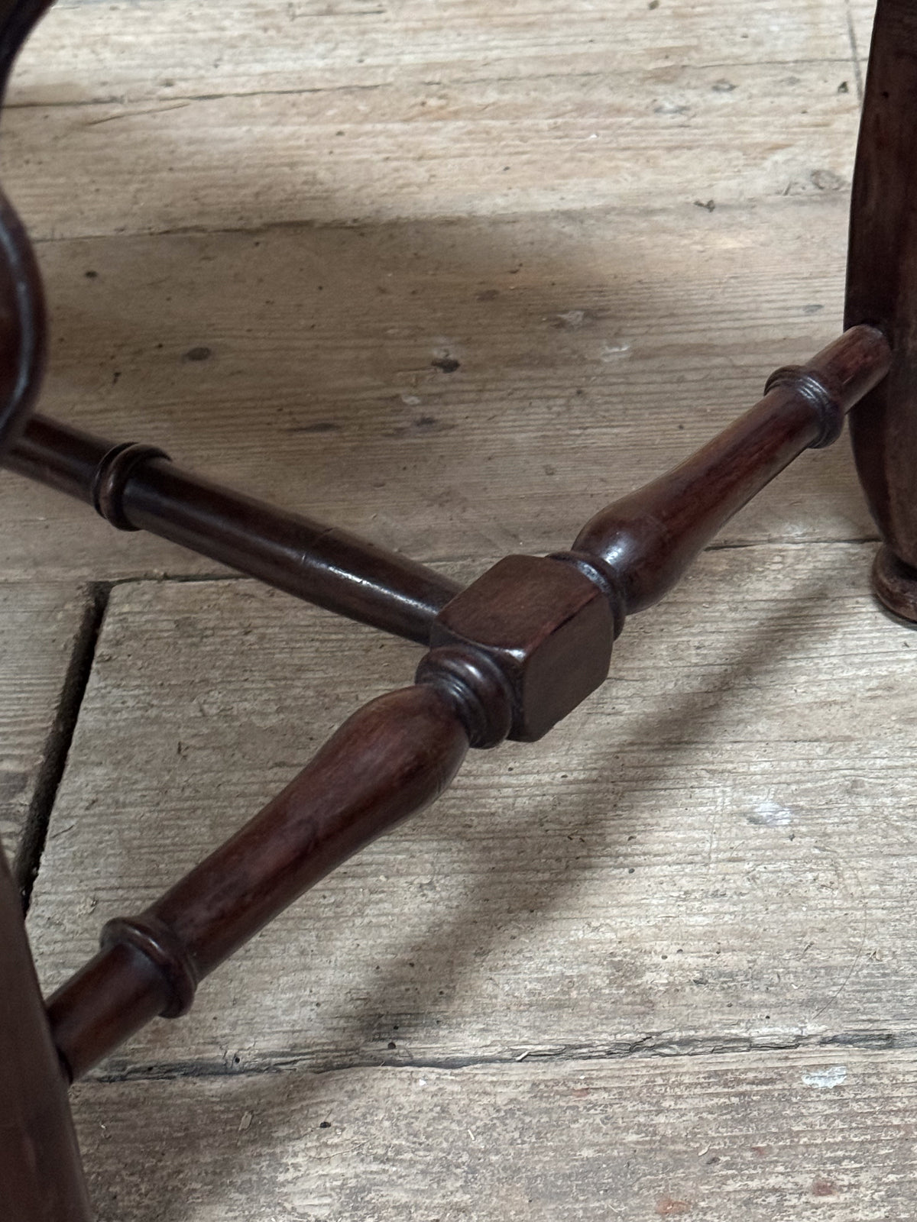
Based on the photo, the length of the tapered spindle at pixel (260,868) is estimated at 164mm.
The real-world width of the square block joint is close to 43mm.
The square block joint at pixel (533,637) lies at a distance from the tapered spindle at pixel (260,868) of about 125mm.
